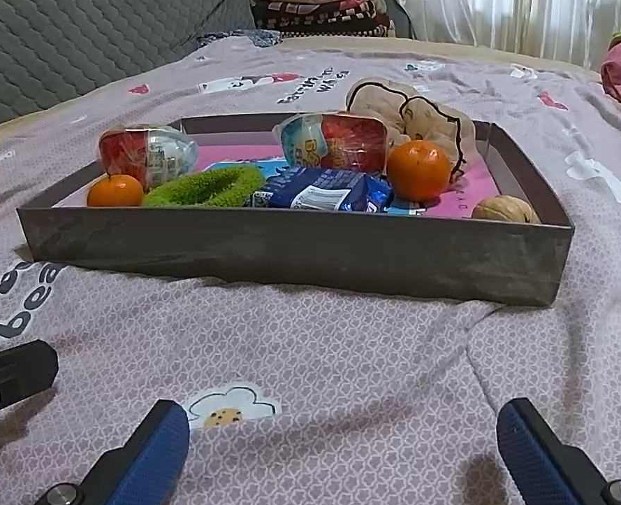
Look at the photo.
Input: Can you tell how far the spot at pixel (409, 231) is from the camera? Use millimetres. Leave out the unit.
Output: 171
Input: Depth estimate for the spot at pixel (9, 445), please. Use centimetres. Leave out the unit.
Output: 11.7
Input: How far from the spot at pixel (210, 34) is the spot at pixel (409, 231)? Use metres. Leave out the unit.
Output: 1.467
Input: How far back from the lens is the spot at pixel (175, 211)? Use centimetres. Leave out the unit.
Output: 19.0
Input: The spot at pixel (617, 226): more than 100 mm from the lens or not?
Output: yes
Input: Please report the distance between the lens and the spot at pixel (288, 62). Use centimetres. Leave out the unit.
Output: 83.4
